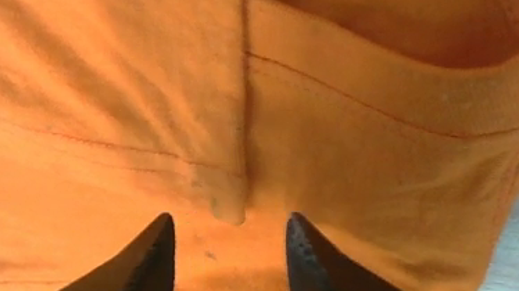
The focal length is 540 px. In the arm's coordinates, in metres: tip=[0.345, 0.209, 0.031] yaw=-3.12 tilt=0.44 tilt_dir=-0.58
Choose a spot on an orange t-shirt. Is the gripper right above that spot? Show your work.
Orange t-shirt: at (75, 3)
Going straight down, the gripper lands at: (239, 211)
Gap right in the image: about -0.044 m
Gap up in the image: about 0.056 m
Image right, in the arm's axes = (cos(yaw), sin(yaw)) = (cos(-3.12), sin(-3.12)) = (-1.000, -0.022)
Image up, in the arm's axes = (-sin(yaw), cos(yaw)) = (0.022, -1.000)
Move = gap right * image right + gap up * image up = -0.044 * (-1.000, -0.022) + 0.056 * (0.022, -1.000) = (0.045, -0.055) m
New position = tip + move = (0.345, 0.209) + (0.045, -0.055) = (0.390, 0.154) m
Length of the move = sqrt(0.045^2 + (-0.055)^2) = 0.071 m
Lined up (within 0.02 m)? 0.071 >= 0.02, so no
